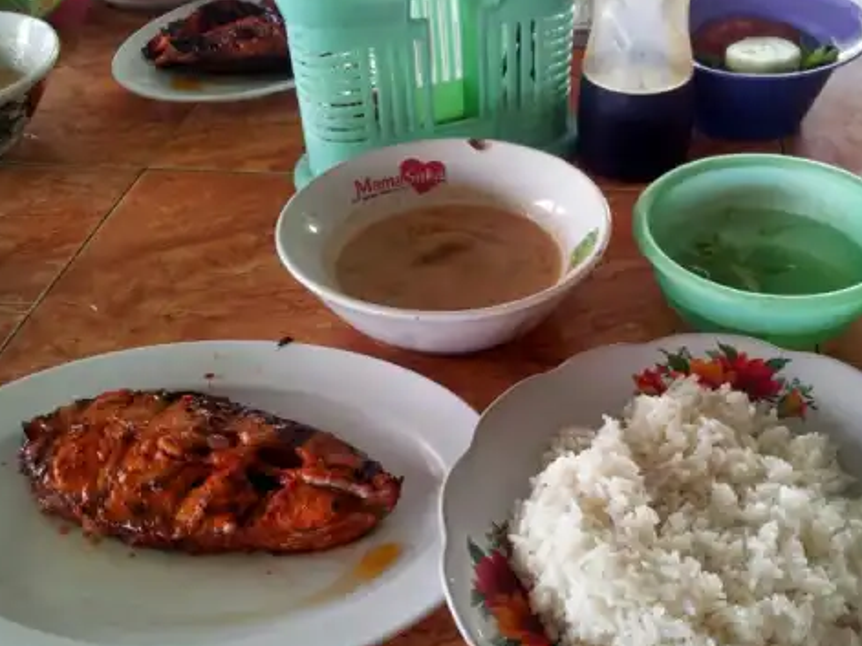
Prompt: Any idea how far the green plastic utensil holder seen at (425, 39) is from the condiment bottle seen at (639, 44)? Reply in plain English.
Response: Best guess: 13 cm.

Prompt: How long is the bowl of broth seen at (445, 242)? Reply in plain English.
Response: Approximately 19 cm.

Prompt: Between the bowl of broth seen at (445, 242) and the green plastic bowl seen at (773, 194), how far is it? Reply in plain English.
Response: Roughly 19 cm.

